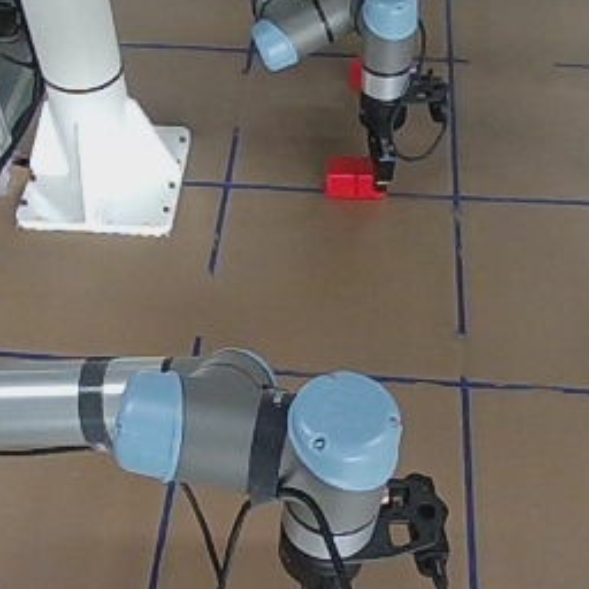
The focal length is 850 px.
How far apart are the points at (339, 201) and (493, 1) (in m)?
0.725
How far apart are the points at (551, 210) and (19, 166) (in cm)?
91.4
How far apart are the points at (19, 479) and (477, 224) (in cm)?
83.8
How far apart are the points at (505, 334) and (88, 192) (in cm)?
70.3
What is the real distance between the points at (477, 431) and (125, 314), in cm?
56.1
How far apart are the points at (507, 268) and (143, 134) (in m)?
0.628
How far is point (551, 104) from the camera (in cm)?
162.2
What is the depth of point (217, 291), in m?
1.343
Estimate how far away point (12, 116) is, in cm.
141.9
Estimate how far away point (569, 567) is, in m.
1.076
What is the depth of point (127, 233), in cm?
140.6
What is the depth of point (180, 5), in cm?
179.5
